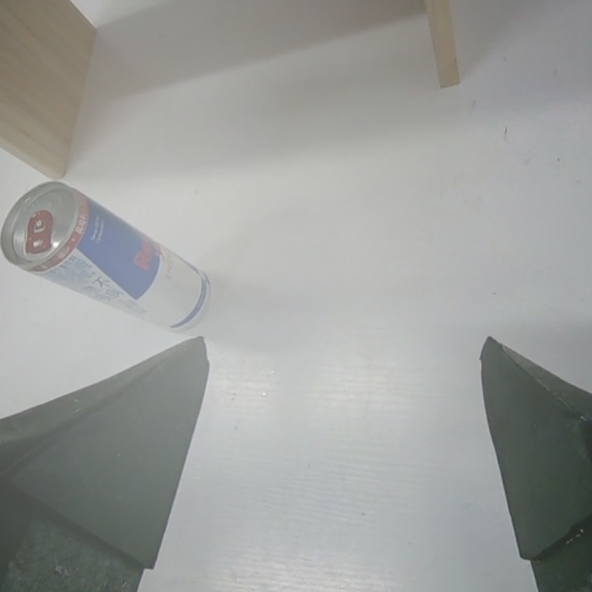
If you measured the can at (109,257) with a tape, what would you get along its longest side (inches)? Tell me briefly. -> I make the can at (109,257) about 5.4 inches.
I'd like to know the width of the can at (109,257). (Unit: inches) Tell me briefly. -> I'd say 1.9 inches.
